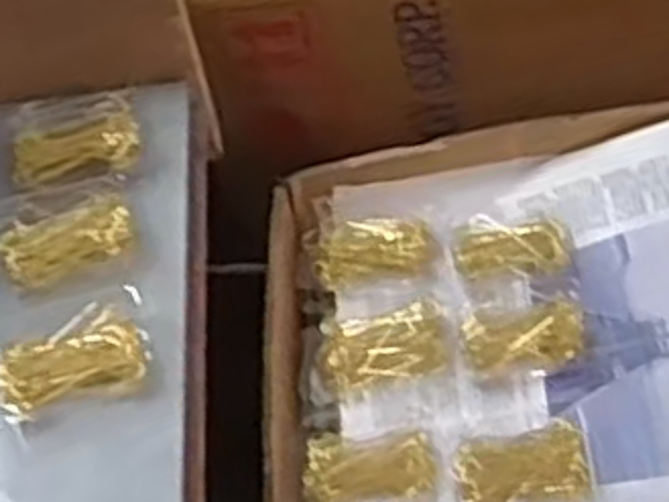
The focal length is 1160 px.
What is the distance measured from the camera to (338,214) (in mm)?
786

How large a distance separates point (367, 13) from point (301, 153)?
14.3cm

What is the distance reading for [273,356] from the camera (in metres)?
0.69

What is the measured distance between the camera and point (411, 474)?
0.64 meters

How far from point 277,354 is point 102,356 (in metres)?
0.14

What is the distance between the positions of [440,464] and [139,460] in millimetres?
175

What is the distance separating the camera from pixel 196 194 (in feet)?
2.29

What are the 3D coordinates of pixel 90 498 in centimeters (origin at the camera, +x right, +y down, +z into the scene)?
(-11.5, 11.8, 55.3)

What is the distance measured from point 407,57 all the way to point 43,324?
1.274 feet

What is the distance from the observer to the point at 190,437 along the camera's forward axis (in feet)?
1.88

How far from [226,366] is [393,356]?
0.15 meters

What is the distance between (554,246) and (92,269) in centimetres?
28.5

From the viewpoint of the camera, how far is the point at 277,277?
0.72 metres

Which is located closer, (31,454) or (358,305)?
(31,454)

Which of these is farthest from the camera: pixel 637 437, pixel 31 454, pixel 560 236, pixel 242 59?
pixel 242 59

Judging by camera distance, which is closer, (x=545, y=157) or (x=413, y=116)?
(x=545, y=157)

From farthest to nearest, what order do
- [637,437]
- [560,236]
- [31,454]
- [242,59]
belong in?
1. [242,59]
2. [560,236]
3. [637,437]
4. [31,454]

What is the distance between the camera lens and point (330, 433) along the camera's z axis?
27.07 inches

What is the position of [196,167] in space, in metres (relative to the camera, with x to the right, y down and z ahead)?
(-0.083, -0.050, 0.716)

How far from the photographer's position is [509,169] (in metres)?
0.79

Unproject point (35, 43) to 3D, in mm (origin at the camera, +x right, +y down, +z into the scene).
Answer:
(-183, -127, 738)

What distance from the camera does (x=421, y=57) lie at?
0.89 m
